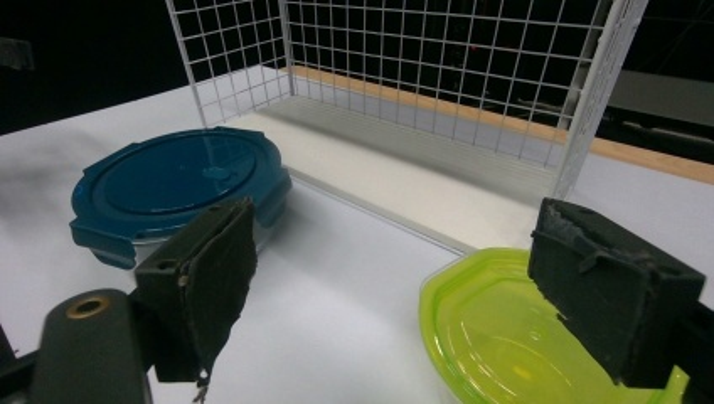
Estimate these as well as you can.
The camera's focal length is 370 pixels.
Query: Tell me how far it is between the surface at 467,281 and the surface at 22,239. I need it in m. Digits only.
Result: 0.370
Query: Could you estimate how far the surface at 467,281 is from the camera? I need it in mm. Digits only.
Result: 194
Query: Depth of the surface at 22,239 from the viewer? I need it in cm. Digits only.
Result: 31.6
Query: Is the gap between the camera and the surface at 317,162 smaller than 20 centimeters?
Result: No.
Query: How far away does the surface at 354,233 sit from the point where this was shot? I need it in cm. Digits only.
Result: 31.7
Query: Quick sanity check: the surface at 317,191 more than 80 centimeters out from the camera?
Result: No.
